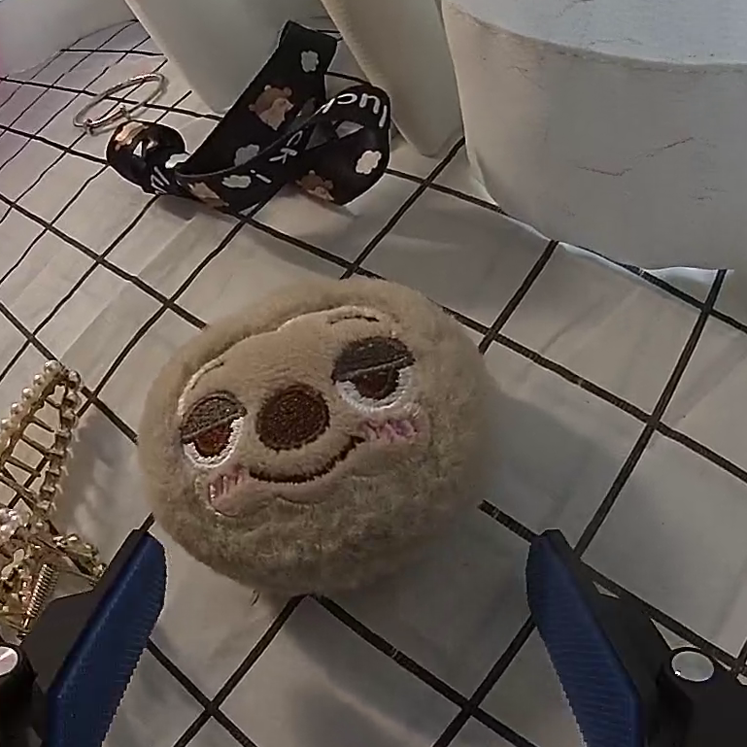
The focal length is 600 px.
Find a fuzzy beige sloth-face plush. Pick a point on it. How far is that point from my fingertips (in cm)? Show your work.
Where the fingertips would meet: pixel (352, 564), depth: about 12.9 cm
Fuzzy beige sloth-face plush: pixel (315, 439), depth: about 10.9 cm
Ahead = object depth - fingertip depth = 10.9 - 12.9 = -2.0 cm
Right of the fingertips: about -0.7 cm
Down from the fingertips: about -2.9 cm
Distance = sqrt(ahead^2 + right^2 + down^2) = sqrt((-2.0)^2 + (-0.7)^2 + (-2.9)^2) = 3.6 cm
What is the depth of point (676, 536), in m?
0.12
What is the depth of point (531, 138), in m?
0.13
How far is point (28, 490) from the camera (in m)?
0.16
